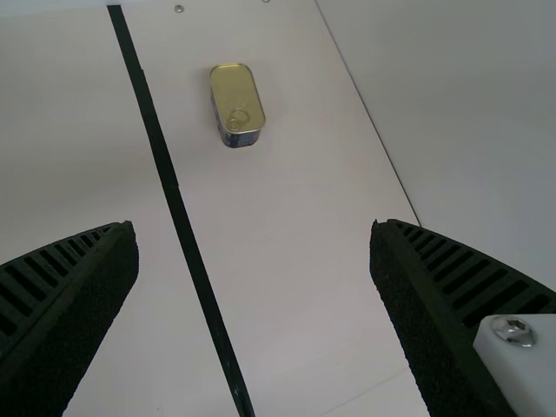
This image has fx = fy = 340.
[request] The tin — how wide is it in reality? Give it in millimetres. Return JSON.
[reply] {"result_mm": 59}
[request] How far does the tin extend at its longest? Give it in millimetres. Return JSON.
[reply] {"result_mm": 108}
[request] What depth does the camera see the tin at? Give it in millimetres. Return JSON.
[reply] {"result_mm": 430}
